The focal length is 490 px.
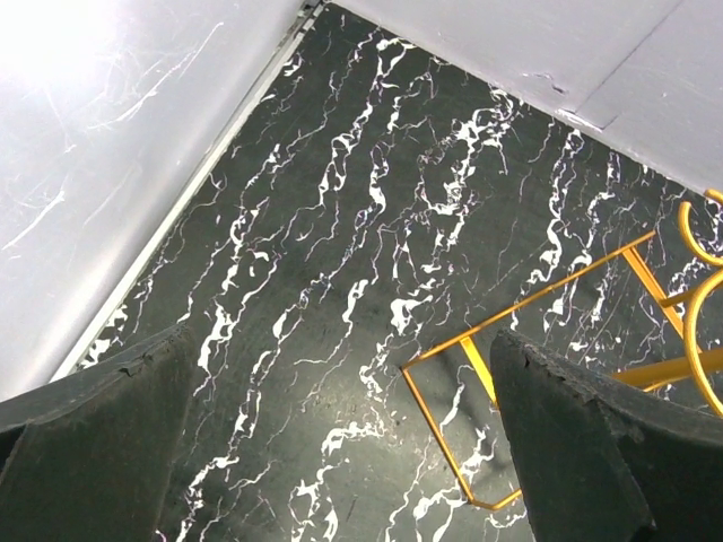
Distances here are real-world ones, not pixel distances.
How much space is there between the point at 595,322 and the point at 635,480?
0.55 m

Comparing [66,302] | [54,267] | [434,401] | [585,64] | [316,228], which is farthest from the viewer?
[585,64]

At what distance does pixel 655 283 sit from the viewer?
57.0 cm

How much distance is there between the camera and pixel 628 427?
76 millimetres

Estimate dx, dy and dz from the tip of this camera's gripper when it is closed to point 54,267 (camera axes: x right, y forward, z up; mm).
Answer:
(-248, 246, 22)

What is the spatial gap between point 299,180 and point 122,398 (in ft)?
1.56

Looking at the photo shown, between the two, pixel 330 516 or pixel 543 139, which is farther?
pixel 543 139

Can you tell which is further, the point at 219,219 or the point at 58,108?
the point at 219,219

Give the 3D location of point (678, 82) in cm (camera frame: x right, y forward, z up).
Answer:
(36.7, 56.9, 21.8)

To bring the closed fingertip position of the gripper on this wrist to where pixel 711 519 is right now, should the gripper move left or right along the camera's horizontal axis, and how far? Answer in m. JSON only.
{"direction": "right", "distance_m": 0.048}

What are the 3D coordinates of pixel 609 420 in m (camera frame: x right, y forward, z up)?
(0.041, 0.081, -0.025)

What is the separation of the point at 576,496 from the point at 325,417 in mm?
406

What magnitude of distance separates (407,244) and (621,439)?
482mm

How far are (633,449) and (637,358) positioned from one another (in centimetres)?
56.9

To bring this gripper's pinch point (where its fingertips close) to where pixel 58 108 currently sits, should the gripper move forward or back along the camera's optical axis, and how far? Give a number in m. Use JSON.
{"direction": "forward", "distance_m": 0.170}

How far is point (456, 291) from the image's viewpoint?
0.55m

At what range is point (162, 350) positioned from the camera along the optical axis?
121 millimetres

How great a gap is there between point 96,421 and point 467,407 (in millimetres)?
462

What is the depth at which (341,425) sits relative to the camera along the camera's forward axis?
0.48m

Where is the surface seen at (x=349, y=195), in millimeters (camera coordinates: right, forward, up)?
(-14, 562, 86)

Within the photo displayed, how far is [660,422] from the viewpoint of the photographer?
0.07m

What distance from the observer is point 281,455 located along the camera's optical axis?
1.505ft

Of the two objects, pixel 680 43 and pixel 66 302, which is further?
pixel 680 43

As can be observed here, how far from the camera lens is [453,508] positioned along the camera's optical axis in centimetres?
47.3

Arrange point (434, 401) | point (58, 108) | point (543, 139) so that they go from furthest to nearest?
point (543, 139)
point (434, 401)
point (58, 108)

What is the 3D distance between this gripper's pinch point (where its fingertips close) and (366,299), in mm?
377

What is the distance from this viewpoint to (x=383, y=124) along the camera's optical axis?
0.60 metres
